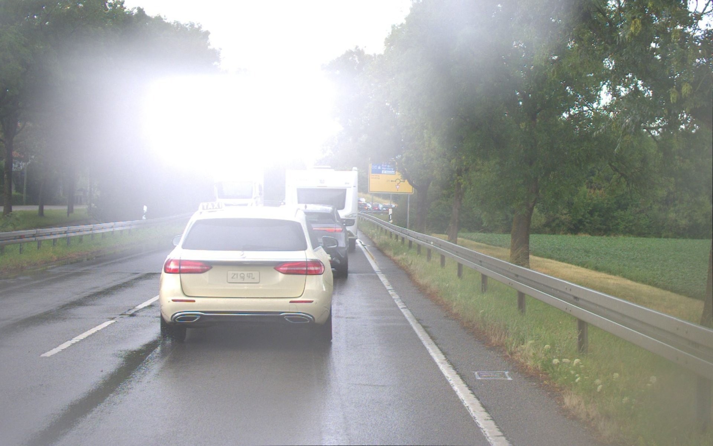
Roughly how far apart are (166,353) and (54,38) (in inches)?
1784

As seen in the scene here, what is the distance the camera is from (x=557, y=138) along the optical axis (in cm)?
3307

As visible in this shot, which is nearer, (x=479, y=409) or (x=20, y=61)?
(x=479, y=409)

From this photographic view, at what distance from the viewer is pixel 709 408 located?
30.1 ft

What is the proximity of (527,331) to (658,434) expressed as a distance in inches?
241

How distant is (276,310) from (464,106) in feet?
73.9

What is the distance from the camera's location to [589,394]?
31.2 ft

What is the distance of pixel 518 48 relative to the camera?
108 feet

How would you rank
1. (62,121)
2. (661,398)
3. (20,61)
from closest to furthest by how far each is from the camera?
(661,398) < (20,61) < (62,121)

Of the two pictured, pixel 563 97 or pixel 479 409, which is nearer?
pixel 479 409

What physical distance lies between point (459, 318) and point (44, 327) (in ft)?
17.4

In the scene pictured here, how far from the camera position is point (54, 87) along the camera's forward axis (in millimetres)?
57031

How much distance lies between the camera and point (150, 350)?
500 inches

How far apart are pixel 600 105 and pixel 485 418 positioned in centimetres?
2605

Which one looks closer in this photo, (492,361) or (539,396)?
(539,396)

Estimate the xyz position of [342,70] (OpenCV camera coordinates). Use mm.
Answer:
(-681, -8717, 75656)

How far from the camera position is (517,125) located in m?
33.5

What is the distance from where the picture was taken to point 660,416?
8.36 m

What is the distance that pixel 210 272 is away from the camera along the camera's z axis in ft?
41.6

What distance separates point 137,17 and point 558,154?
35.4m

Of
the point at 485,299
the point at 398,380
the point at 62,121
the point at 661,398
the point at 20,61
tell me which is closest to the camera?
the point at 661,398

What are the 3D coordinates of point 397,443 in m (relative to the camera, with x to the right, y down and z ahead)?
(0.28, 1.41, 8.07)

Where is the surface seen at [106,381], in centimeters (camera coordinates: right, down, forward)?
(-207, 135, 1067)
